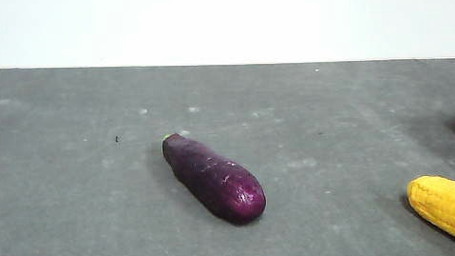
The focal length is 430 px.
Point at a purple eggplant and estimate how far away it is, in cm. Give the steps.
Position in the image: (214, 180)
Edge pixels: (196, 198), (226, 158)
Size in the image = √((226 − 196)² + (198 − 158)²) = 50 px
Real size ≈ 4.2 cm
Distance = focal length × real size ÷ size in the image = 430 × 4.2 ÷ 50 = 36.1 cm
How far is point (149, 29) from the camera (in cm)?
68.1
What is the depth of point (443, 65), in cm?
73.1
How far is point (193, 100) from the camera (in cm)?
58.3
